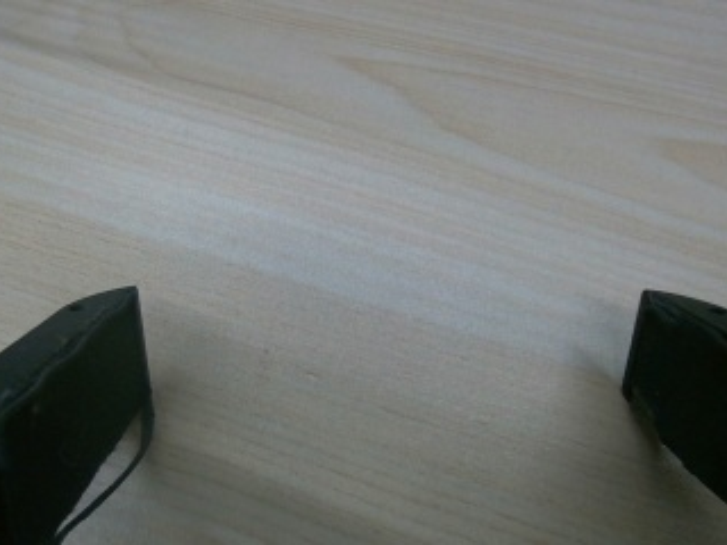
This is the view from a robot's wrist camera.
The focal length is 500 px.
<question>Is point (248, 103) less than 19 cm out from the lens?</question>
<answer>Yes</answer>
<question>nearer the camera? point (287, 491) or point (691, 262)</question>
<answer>Point (287, 491)</answer>
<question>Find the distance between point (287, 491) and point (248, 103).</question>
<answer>9.8 cm</answer>
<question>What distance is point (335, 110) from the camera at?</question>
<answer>13.3 cm</answer>
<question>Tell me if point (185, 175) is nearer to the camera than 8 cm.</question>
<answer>No</answer>
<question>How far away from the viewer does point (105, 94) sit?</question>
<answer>13.3 cm</answer>
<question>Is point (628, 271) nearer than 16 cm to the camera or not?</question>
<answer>Yes</answer>
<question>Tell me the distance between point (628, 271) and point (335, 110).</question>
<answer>8.2 cm</answer>
